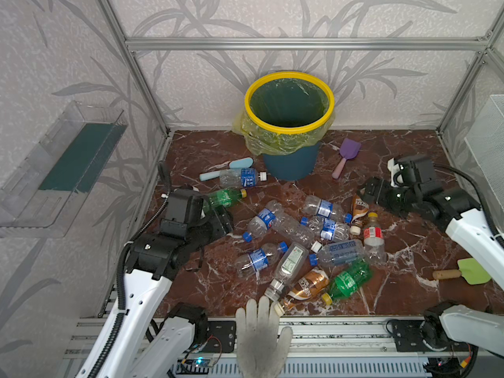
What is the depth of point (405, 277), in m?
0.854
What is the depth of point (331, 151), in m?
1.168
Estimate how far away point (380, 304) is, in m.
0.808
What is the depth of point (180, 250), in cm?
49.7
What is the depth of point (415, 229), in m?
0.958
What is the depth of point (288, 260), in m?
0.825
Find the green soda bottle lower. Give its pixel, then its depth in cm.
(346, 285), 78.2 cm
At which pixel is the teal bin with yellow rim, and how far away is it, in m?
(286, 113), 1.075 m
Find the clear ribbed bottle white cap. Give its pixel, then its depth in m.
(288, 227), 0.880 m
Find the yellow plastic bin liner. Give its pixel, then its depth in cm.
(262, 142), 87.9 cm
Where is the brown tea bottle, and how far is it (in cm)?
(315, 283), 79.0 cm
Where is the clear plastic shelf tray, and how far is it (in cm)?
(60, 173), 68.2 cm
